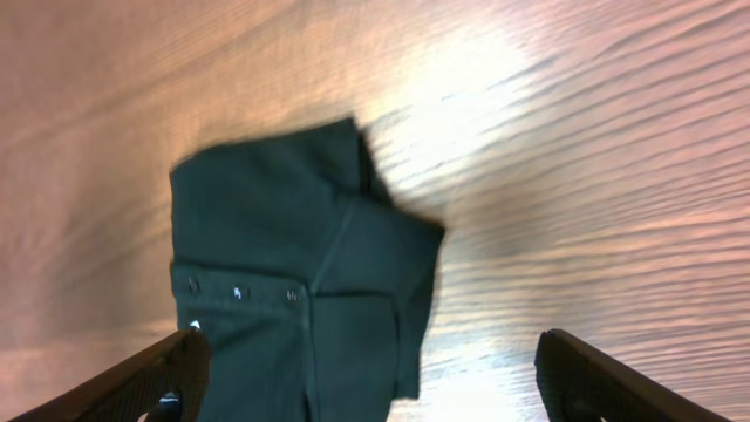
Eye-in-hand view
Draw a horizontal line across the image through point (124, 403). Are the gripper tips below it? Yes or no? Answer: no
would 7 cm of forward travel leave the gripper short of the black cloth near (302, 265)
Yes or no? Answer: yes
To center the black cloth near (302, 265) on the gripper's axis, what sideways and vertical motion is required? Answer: left by 4.7 cm, down by 7.0 cm
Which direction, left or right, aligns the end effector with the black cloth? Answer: left
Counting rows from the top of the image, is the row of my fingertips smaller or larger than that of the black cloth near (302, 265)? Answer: larger
